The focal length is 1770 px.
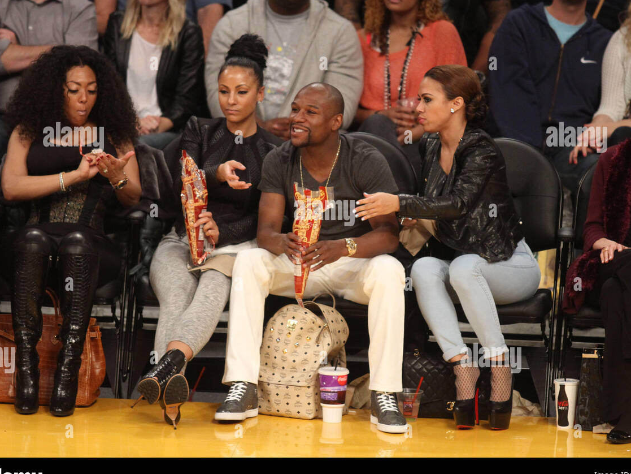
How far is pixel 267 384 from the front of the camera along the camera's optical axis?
7.14m

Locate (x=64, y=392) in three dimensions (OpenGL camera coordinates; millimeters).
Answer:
(-963, -596, -6786)

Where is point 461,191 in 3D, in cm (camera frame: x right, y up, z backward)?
(60, 19, -733)

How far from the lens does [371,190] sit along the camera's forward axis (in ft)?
24.7

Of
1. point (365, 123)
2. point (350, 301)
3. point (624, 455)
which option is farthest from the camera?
point (365, 123)

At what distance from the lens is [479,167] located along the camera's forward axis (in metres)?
7.38

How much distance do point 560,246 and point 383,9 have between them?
257 centimetres

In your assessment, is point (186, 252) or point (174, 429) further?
point (186, 252)

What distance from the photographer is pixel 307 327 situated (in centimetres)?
713

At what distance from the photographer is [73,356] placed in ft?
22.7

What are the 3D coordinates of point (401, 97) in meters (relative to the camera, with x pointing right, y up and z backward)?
(0.47, 0.75, -9.59)

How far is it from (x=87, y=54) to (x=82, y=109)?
34 cm

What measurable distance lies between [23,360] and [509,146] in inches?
102

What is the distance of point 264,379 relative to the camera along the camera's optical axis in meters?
7.16

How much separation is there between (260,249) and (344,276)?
1.24ft

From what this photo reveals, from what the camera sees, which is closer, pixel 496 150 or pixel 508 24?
pixel 496 150

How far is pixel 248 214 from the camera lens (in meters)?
7.98

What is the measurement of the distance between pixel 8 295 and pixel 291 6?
260cm

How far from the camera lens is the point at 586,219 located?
25.2 feet

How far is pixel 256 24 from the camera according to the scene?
31.6ft

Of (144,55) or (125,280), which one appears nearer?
(125,280)

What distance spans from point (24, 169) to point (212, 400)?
4.35ft

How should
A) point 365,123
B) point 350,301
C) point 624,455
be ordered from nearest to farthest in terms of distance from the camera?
point 624,455, point 350,301, point 365,123
